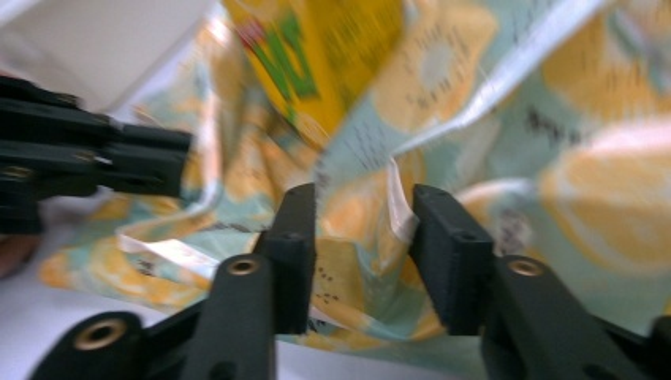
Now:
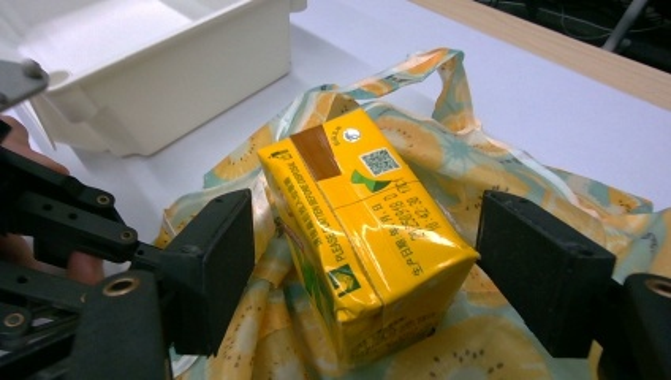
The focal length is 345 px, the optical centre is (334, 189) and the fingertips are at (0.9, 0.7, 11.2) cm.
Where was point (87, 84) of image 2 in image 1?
[21, 26]
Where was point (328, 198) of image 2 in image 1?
out of view
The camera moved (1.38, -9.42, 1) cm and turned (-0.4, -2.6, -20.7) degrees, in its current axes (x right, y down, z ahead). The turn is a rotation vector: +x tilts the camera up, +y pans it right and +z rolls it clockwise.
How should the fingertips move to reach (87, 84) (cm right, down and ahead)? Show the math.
In image 1: (21, 26)
Lens distortion: small
Corrected for the turn = (21, 26) rotated by (0.4, 2.6, 20.7) degrees = (121, -66)
Shift in y = -66 - 84 = -150 px
Pixels from centre = -66 - 189 = -255 px
Depth = (focal length × move down - pixels from centre × move ahead) / shift = (345 × (-9.42) - (-255) × 1) / (-150) = (-3249.9 - (-255)) / (-150) = -2994.9 / (-150) = 20.0 cm
Right of the camera ≈ -14.5 cm
Down from the camera ≈ -6.2 cm
Offset = (right, down, depth) - fingertips = (-14.5, -6.2, 20.0) - (0.9, 0.7, 11.2) = (-15.4, -6.9, 8.8) cm
Between the fingers? no
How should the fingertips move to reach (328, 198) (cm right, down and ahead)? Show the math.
In image 1: out of view, so can't triangulate
Estimated depth ≈ 10.2 cm
Right of the camera = (x - centre x) × depth / focal length = (328 - 334) × 10.2 / 345 = -0.2 cm
Down from the camera = (y - centre y) × depth / focal length = (198 - 189) × 10.2 / 345 = 0.3 cm
Offset = (right, down, depth) - fingertips = (-0.2, 0.3, 10.2) - (0.9, 0.7, 11.2) = (-1.1, -0.4, -1.0) cm
Between the fingers? yes
